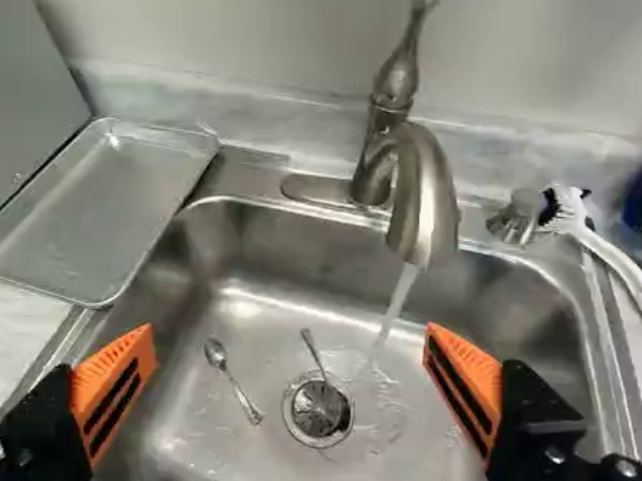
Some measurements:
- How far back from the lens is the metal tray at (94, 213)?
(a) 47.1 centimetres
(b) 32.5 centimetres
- a
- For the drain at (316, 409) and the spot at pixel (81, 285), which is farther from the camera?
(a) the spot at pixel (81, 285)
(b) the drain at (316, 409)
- b
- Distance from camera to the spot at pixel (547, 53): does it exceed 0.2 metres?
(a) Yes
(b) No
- a
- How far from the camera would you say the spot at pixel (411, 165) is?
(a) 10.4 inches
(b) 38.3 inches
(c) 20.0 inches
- a
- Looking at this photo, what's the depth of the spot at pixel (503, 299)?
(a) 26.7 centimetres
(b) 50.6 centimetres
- b
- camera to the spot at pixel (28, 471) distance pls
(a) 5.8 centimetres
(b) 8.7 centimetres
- b
